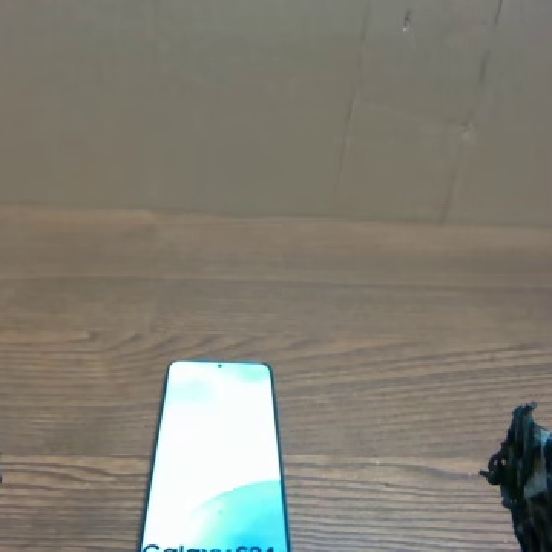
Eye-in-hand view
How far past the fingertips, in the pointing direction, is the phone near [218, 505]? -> Looks like 11.1 cm.
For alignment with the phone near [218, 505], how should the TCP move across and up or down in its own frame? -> Go 0.8 cm left and 15.1 cm down.
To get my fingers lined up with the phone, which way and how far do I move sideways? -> My estimate is 0.8 cm left.
